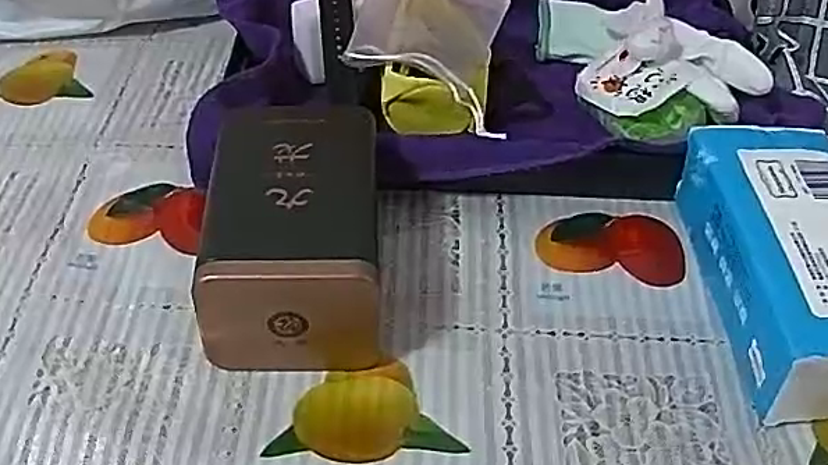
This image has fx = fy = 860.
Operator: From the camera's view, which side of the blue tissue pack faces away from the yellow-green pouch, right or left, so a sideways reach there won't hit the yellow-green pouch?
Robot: Right.
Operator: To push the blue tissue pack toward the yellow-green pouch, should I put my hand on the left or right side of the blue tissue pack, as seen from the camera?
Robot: Right.
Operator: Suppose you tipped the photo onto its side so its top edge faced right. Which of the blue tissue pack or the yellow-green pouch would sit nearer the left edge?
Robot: The blue tissue pack.
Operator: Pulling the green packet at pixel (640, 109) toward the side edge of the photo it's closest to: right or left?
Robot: Right.
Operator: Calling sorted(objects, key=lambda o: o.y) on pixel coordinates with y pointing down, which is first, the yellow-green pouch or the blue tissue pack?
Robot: The yellow-green pouch.
